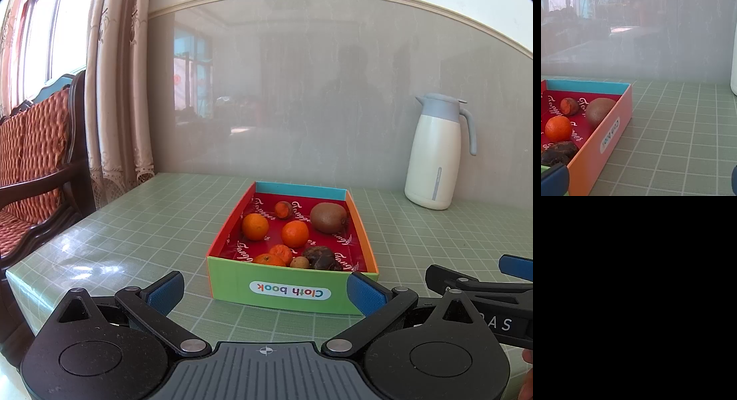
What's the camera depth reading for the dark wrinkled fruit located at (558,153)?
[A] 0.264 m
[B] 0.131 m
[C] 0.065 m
[A] 0.264 m
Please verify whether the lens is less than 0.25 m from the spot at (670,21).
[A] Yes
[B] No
[B] No
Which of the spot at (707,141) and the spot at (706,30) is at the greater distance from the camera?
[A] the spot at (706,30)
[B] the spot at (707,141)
[A] the spot at (706,30)
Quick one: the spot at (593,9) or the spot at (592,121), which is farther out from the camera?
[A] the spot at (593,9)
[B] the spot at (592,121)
[A] the spot at (593,9)
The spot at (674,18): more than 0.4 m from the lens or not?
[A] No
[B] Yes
[B] Yes
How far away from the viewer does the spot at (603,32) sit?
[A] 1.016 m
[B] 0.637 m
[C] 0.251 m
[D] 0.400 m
[B] 0.637 m
